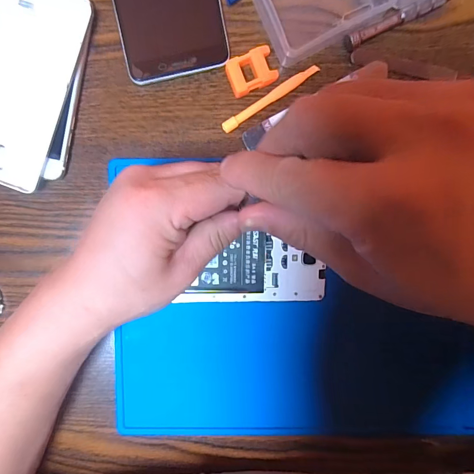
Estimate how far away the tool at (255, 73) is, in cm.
25.5
